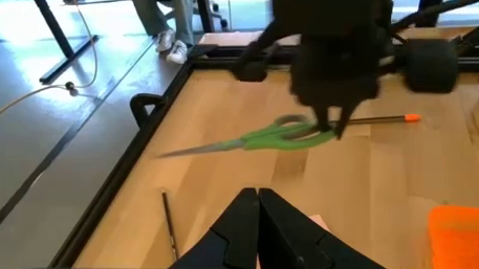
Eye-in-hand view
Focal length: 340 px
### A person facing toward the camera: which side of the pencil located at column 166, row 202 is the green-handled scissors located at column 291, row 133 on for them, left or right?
left

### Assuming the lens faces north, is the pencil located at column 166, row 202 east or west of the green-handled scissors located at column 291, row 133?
west

